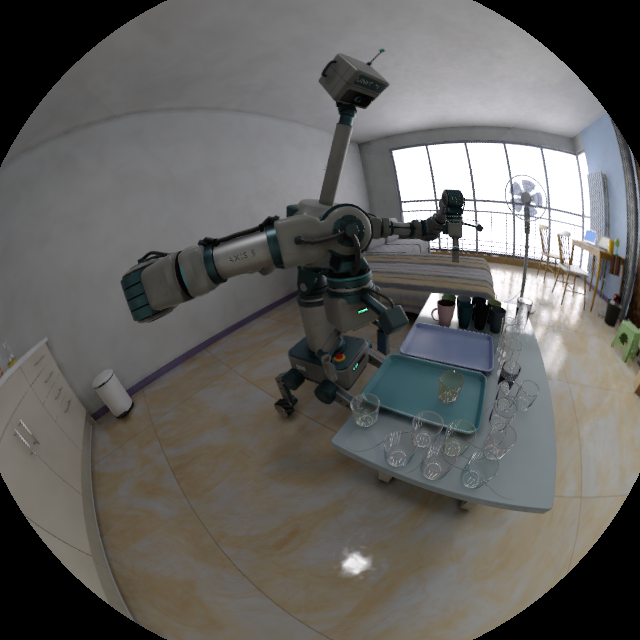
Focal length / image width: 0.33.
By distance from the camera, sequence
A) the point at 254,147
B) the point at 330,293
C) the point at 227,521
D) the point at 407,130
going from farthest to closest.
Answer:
1. the point at 407,130
2. the point at 254,147
3. the point at 227,521
4. the point at 330,293

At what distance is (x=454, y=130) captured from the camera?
2269 mm

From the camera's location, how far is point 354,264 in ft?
0.828

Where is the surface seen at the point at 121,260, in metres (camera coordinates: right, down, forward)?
(-1.715, -0.514, 1.229)

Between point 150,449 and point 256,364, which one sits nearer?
point 150,449

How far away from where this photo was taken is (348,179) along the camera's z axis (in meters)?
3.504

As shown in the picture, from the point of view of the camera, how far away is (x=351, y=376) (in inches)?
33.24

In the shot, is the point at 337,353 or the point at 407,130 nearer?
the point at 337,353

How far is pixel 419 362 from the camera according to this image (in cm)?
64.6

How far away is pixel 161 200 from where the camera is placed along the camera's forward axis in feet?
4.536

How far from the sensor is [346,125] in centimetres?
44.6

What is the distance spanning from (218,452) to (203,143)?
275.2 cm

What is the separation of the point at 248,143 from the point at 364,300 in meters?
2.833

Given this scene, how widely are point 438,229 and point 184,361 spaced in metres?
2.320

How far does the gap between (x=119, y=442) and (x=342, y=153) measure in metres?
2.135

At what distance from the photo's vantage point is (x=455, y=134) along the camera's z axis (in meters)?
2.308

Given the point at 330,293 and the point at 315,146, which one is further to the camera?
the point at 315,146

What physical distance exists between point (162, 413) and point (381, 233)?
1.832 meters

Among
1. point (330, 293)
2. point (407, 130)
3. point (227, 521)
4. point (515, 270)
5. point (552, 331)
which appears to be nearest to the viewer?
point (330, 293)

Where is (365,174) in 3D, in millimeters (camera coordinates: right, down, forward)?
(1003, -3208, 3886)

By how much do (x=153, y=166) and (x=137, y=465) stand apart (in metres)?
2.426

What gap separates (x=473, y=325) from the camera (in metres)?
0.770

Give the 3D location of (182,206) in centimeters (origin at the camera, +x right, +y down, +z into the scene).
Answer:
(-133.1, -109.8, 156.5)
